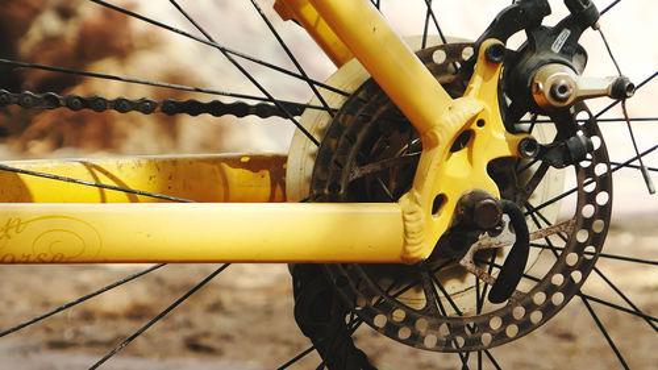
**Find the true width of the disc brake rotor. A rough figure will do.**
16 cm

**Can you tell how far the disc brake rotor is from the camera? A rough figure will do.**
60 cm

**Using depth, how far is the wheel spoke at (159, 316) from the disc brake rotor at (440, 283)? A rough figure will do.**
16 cm

